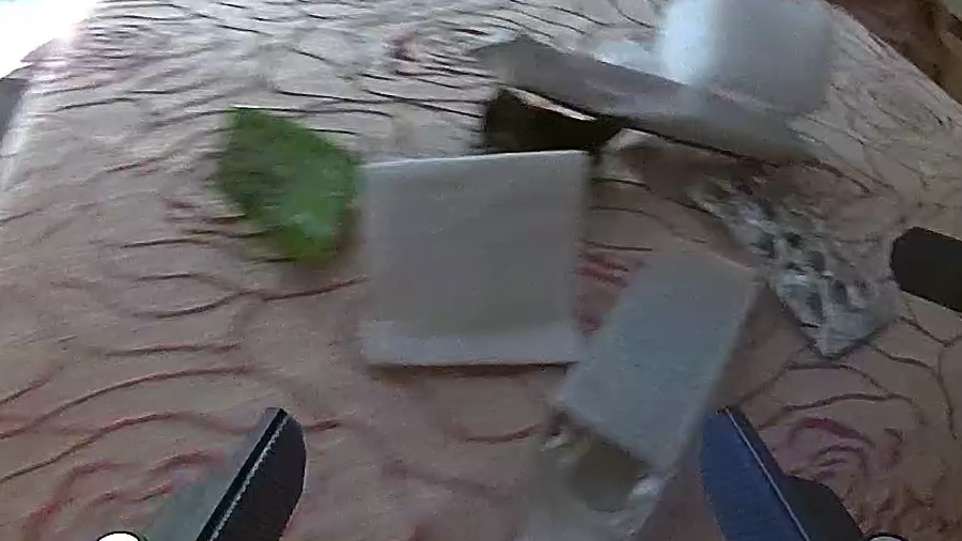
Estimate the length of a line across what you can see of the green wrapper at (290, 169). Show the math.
Actual size ≈ 4.4 cm
Endpoints: (269, 252), (302, 124)
Apparent size = √((302 − 269)² + (252 − 124)²) = 132 px
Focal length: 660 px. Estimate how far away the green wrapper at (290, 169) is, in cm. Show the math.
Distance = focal length × actual size / apparent size = 660 × 4.4 / 132 = 22.0 cm
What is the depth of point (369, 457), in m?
0.161
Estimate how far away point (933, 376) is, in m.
0.208
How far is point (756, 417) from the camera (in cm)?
18.7
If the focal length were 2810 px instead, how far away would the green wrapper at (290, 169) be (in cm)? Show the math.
Distance = focal length × actual size / apparent size = 2810 × 4.4 / 132 = 93.7 cm
